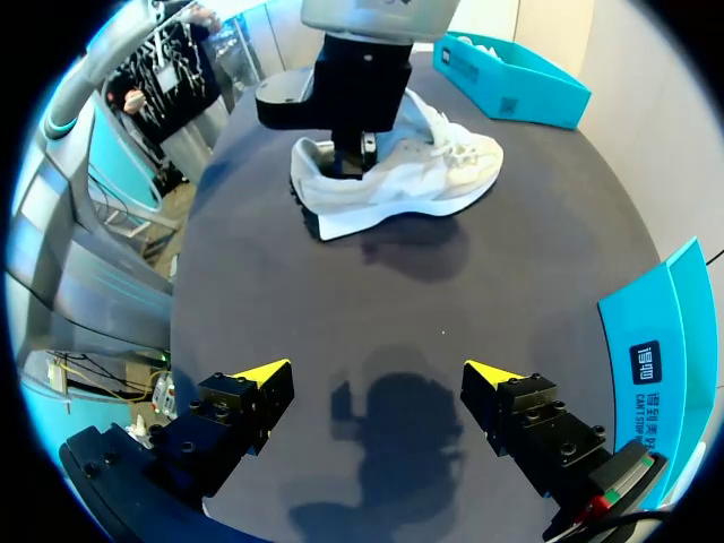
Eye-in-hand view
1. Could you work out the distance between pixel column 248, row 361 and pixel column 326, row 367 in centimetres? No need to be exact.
Just about 10 cm.
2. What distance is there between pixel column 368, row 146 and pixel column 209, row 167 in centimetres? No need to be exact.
About 47 cm, straight-line.
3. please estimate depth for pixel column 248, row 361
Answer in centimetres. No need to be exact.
25 cm, roughly.
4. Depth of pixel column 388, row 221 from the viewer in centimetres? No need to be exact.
Roughly 30 cm.
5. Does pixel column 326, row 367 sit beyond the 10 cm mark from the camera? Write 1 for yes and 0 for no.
1
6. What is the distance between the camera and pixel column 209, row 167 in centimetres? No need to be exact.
Approximately 40 cm.
